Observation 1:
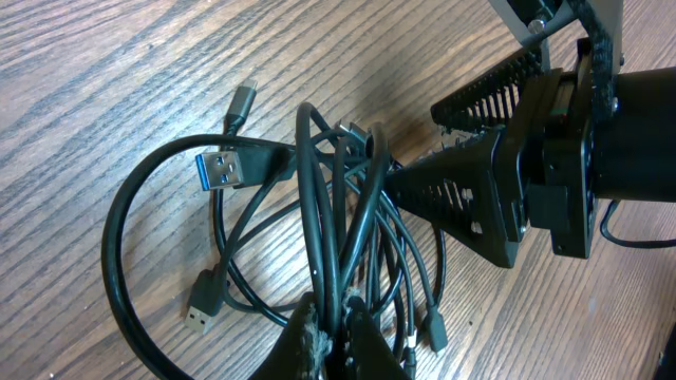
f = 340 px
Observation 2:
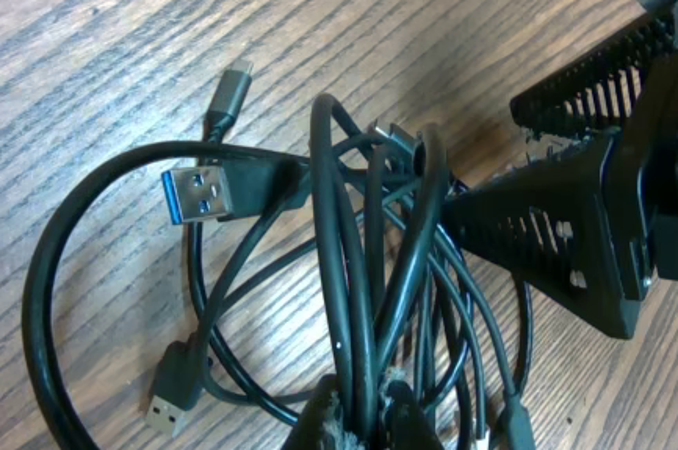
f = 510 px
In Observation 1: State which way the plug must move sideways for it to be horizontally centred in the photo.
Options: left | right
right
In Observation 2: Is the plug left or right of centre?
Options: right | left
left
